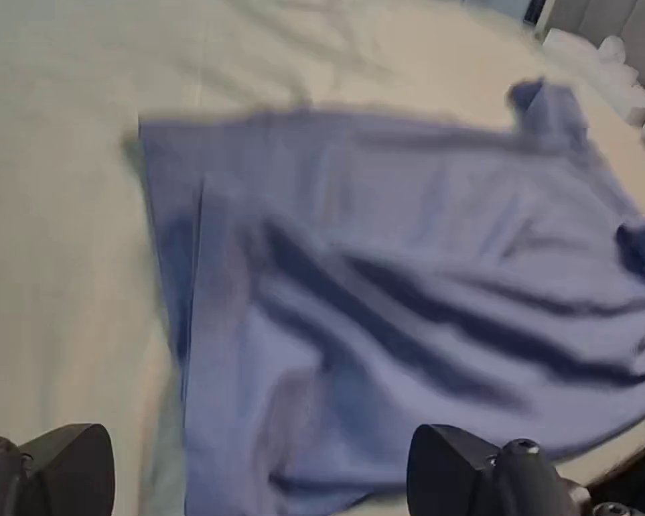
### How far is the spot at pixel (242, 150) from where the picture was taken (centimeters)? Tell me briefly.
About 26.3 cm.

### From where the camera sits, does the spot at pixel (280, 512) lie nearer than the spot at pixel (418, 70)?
Yes

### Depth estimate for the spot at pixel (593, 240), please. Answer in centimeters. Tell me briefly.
Estimated at 30.8 cm.

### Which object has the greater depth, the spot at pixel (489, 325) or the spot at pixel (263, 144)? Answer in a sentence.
The more distant is the spot at pixel (263, 144).

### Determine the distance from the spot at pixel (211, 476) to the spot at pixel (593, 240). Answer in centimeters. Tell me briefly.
Roughly 36.4 cm in a straight line.

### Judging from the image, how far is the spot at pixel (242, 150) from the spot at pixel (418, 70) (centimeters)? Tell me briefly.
approx 28.5 cm

